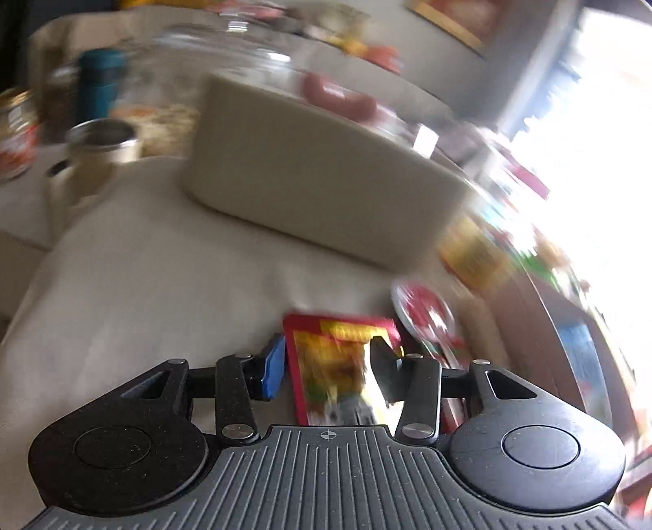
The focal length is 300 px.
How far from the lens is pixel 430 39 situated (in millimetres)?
1594

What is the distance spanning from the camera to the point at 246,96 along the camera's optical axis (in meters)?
0.172

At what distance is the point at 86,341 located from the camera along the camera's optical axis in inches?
4.48

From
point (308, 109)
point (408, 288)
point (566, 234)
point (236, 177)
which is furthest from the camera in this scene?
point (566, 234)

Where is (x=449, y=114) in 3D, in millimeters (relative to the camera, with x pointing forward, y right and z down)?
(1802, 851, -1077)

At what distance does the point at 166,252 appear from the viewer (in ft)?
0.583

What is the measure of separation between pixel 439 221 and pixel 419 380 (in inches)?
7.28

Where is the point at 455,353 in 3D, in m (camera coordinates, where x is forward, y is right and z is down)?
(0.208, 0.097, 0.062)

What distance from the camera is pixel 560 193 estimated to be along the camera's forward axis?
2.539m

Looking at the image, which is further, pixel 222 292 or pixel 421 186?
pixel 421 186

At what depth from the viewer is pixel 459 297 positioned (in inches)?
11.52

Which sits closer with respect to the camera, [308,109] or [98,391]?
[98,391]

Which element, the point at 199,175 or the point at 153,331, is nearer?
the point at 153,331

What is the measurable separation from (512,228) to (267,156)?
262 millimetres

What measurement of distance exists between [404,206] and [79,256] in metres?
0.231

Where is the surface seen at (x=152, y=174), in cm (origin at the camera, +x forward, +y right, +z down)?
(22.5, -15.2, -8.3)

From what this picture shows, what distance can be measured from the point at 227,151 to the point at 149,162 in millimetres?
106

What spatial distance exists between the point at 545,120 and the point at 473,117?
50.94 inches

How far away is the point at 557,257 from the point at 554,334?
0.549 ft

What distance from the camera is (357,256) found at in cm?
26.0

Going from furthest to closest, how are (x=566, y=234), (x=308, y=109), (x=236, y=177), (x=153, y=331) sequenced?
(x=566, y=234)
(x=236, y=177)
(x=308, y=109)
(x=153, y=331)

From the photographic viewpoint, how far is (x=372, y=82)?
165.0 centimetres

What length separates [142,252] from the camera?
0.168 m
